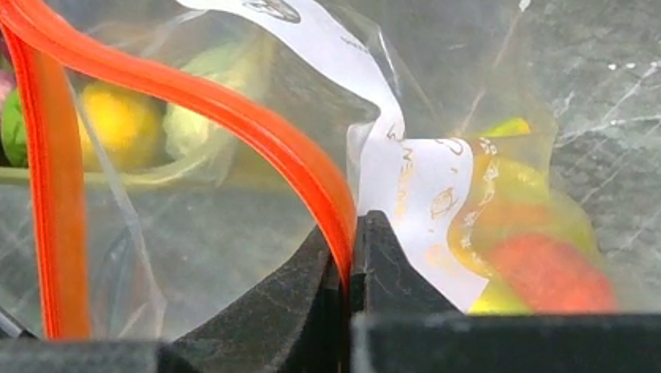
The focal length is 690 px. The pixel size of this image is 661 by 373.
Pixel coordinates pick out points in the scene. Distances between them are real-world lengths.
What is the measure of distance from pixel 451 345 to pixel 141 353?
1.5 cm

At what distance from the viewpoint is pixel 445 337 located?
3.3 centimetres

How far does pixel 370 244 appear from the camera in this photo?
116mm

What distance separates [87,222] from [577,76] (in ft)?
1.075

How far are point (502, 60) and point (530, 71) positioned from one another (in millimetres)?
20

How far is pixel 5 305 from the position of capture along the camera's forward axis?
0.589m

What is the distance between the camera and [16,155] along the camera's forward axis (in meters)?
0.492

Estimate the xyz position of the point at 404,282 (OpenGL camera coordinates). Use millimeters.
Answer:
(11, -14, -99)

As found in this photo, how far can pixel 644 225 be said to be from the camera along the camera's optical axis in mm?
386

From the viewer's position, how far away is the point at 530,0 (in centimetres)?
43.7

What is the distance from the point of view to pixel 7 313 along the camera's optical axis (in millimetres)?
586

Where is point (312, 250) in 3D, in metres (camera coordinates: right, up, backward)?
(-0.003, -0.011, -0.116)

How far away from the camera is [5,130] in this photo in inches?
19.54

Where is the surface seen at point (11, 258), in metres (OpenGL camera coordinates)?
(-0.264, -0.059, -0.595)

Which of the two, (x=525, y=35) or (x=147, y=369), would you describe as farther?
(x=525, y=35)

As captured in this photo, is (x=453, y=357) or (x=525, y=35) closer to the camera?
(x=453, y=357)

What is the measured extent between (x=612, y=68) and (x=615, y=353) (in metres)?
0.417

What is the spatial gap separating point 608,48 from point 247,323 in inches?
15.21

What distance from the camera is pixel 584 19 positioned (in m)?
0.419

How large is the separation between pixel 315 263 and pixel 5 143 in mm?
451
